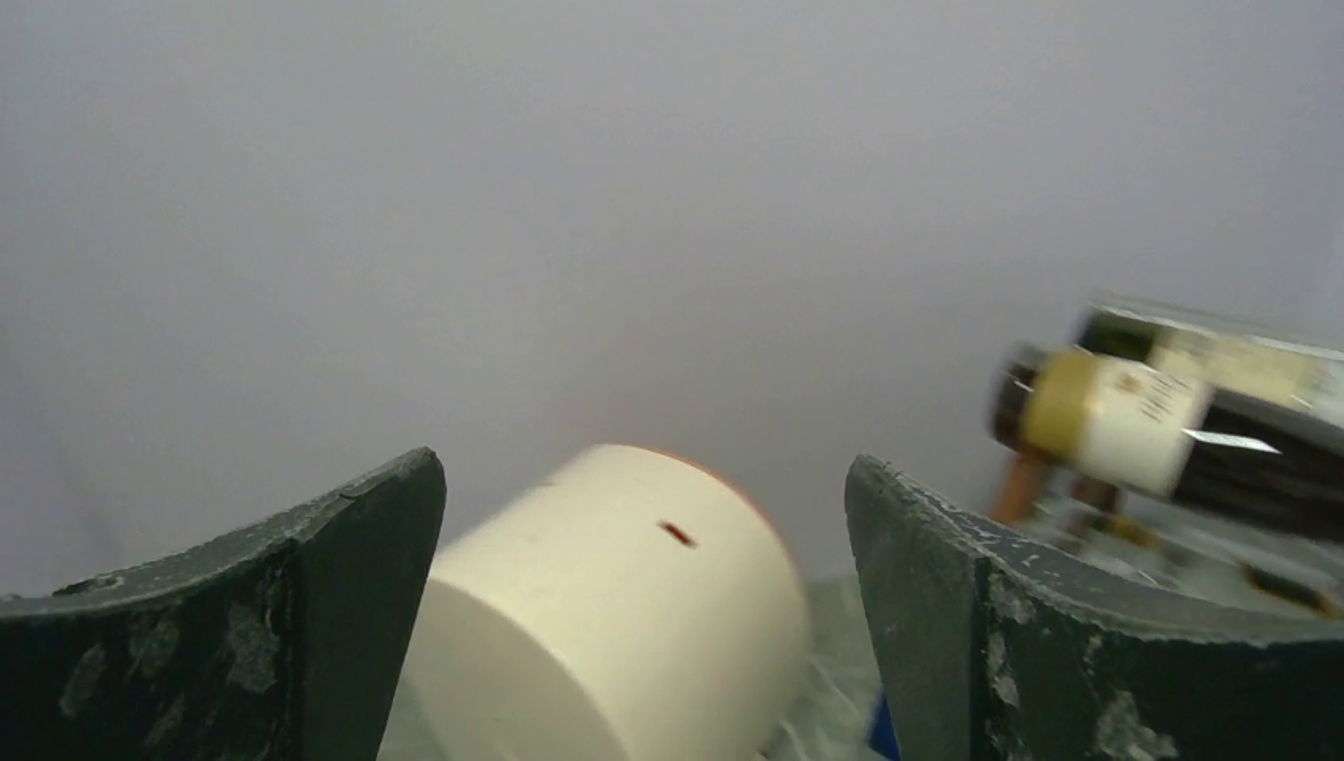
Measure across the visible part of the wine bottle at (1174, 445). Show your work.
True size ≈ 7.2 cm
Endpoints: (1161, 498), (1193, 377)
Size in the image = √((1193 − 1161)² + (498 − 377)²) = 125 px
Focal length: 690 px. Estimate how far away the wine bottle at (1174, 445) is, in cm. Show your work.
Distance = focal length × true size / size in the image = 690 × 7.2 / 125 = 39.7 cm
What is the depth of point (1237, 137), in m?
0.641
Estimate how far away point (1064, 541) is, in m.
0.466
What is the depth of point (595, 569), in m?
0.380
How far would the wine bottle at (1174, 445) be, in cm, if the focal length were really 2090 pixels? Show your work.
Distance = focal length × true size / size in the image = 2090 × 7.2 / 125 = 120.4 cm
